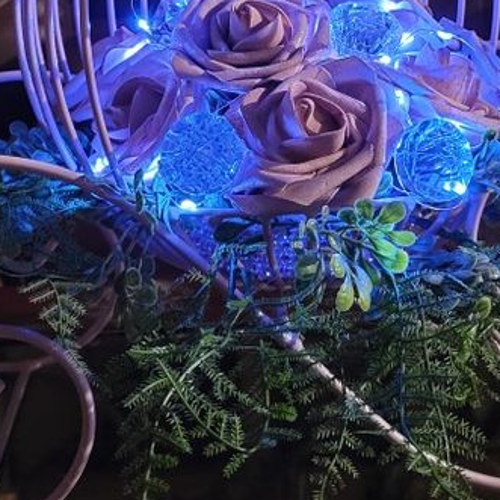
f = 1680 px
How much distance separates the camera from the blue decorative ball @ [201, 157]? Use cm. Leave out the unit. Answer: 74.3
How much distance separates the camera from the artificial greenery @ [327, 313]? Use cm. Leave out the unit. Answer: 71.3
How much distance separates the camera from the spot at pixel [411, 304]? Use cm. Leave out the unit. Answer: 70.9
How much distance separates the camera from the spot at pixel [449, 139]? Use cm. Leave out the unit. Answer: 74.9
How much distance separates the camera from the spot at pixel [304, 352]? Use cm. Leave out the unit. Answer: 69.8
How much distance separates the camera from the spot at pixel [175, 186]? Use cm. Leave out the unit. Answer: 74.6
